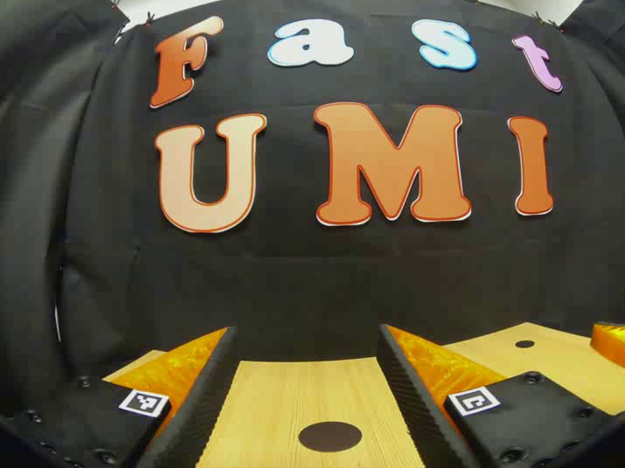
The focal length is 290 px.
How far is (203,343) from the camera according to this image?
4.80 inches

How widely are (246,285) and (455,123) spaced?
0.653m

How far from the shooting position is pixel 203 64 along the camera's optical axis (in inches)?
23.44

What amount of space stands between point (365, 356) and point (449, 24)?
1055 mm

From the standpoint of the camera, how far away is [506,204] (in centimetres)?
56.8

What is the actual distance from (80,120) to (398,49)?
991 millimetres

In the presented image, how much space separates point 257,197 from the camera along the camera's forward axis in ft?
1.907

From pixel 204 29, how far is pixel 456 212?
93.3cm

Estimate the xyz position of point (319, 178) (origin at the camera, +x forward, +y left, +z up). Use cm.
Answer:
(58.2, -1.5, 13.3)

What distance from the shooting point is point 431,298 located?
0.596m

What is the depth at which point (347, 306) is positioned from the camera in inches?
23.34

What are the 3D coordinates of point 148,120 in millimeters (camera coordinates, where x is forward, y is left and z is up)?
(602, 445, 339)

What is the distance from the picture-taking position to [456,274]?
0.594 metres

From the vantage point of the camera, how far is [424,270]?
1.943 feet

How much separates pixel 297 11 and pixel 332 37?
7.12 inches

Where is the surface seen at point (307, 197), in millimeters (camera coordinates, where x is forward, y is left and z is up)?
(583, 11, 87)

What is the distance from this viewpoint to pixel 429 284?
0.594m

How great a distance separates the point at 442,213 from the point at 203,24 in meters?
0.941
